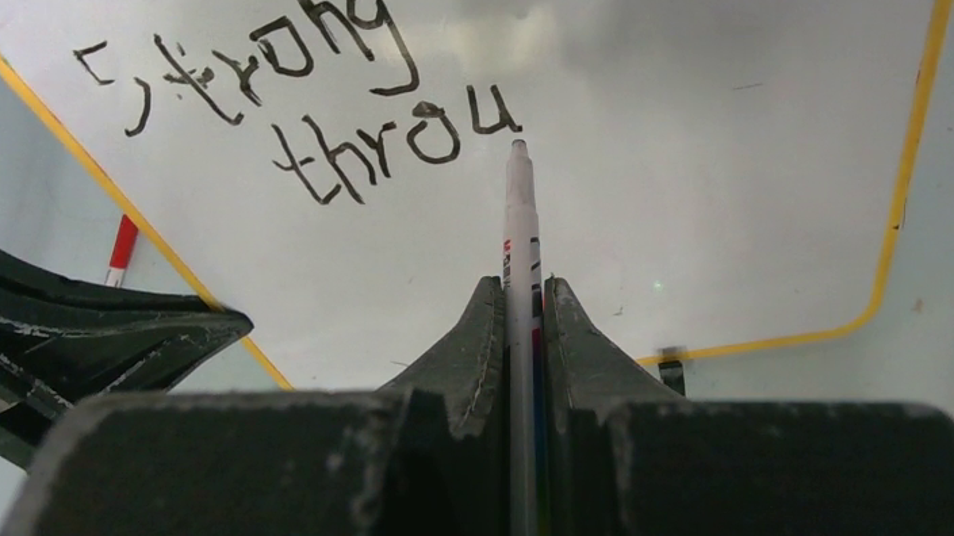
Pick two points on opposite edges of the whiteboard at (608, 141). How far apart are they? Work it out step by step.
Actual size ≈ 35.5 cm
Edge pixels: (64, 141), (914, 141)
Apparent size = 914 - 64 = 850 px
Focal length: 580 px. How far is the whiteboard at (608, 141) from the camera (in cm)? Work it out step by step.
Distance from the camera = focal length · actual size / apparent size = 580 · 35.5 / 850 = 24.2 cm
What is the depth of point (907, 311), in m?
0.334
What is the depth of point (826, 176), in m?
0.243
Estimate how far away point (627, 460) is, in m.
0.033
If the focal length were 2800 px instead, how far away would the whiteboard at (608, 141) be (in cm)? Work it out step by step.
Distance from the camera = focal length · actual size / apparent size = 2800 · 35.5 / 850 = 116.9 cm
